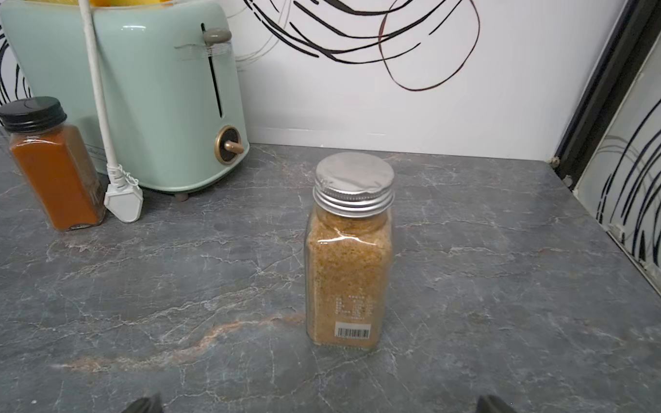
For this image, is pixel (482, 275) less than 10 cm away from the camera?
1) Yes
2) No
2)
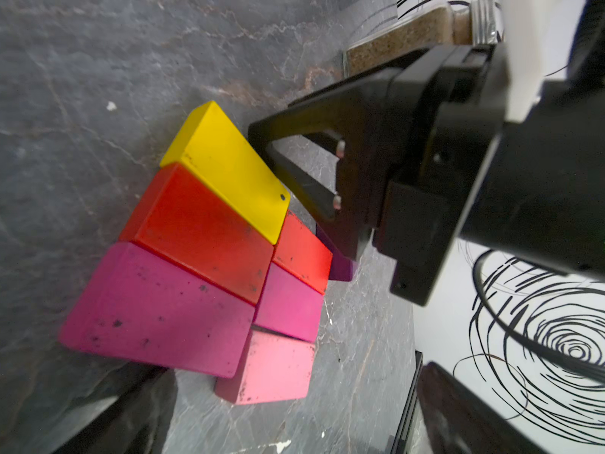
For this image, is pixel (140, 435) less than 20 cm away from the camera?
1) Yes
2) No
1)
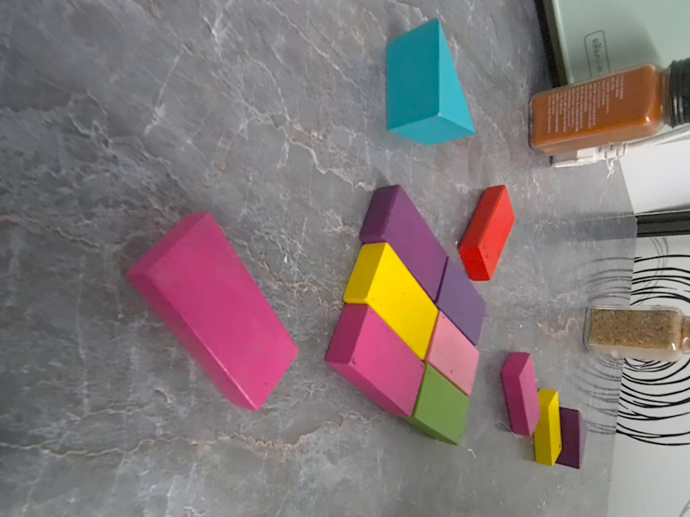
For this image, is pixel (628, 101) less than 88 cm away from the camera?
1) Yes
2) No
1)
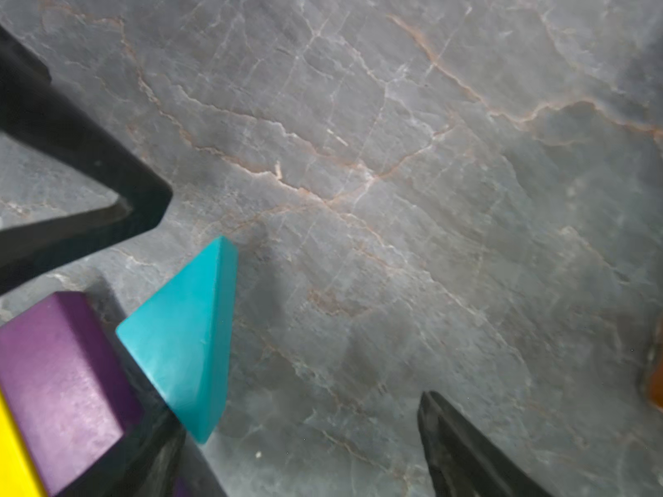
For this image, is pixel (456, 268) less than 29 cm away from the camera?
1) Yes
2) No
1)
